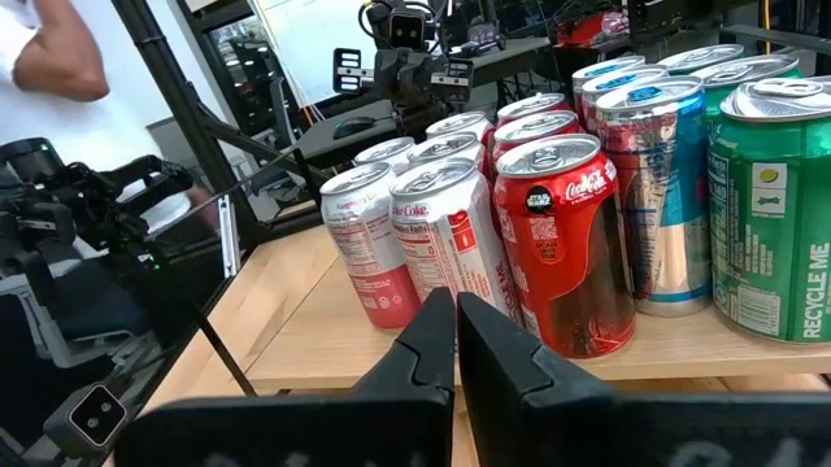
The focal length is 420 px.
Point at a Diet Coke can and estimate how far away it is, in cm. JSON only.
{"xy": [356, 192], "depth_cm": 28.9}
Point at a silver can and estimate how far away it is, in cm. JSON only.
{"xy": [391, 151], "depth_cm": 35.4}
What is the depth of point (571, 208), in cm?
20.3
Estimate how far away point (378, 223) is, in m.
0.289
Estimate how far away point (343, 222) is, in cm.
29.0
